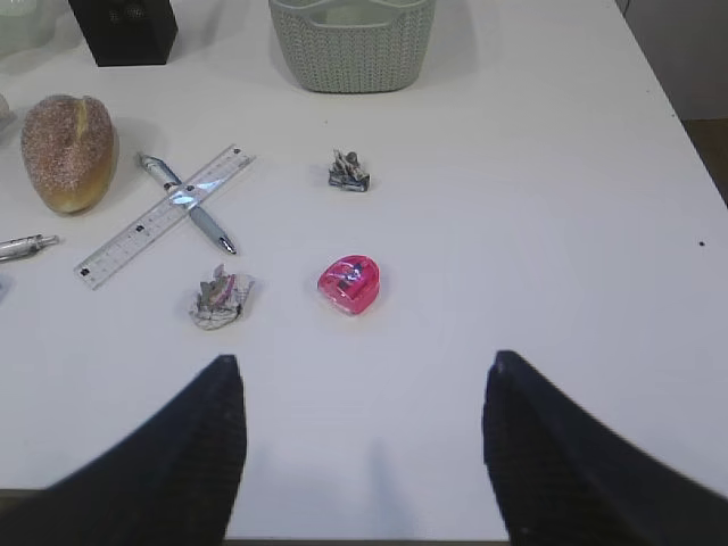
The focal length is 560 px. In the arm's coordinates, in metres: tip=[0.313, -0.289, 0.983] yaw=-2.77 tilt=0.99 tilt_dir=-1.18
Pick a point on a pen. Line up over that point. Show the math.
Pen: at (160, 171)
Where the gripper would land: (365, 514)
Gap right in the image ~ -0.165 m
Gap up in the image ~ 0.267 m
Image right, in the arm's axes = (cos(yaw), sin(yaw)) = (cos(-2.77), sin(-2.77)) = (-0.932, -0.363)
Image up, in the arm's axes = (-sin(yaw), cos(yaw)) = (0.363, -0.932)
Move = gap right * image right + gap up * image up = -0.165 * (-0.932, -0.363) + 0.267 * (0.363, -0.932) = (0.251, -0.189) m
Target = tip + move = (0.313, -0.289) + (0.251, -0.189) = (0.564, -0.478) m
Distance to move = sqrt(0.251**2 + (-0.189)**2) = 0.314 m
Lined up to begin with (within 0.02 m)? 0.314 >= 0.02, so no
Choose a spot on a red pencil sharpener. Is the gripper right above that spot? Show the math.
Red pencil sharpener: at (349, 283)
Where the gripper would land: (365, 514)
Gap right in the image ~ -0.008 m
Gap up in the image ~ 0.143 m
Image right, in the arm's axes = (cos(yaw), sin(yaw)) = (cos(-2.77), sin(-2.77)) = (-0.932, -0.363)
Image up, in the arm's axes = (-sin(yaw), cos(yaw)) = (0.363, -0.932)
Move = gap right * image right + gap up * image up = -0.008 * (-0.932, -0.363) + 0.143 * (0.363, -0.932) = (0.059, -0.130) m
Target = tip + move = (0.313, -0.289) + (0.059, -0.130) = (0.372, -0.419) m
Distance to move = sqrt(0.059**2 + (-0.130)**2) = 0.143 m
Lined up (within 0.02 m)? 0.143 >= 0.02, so no
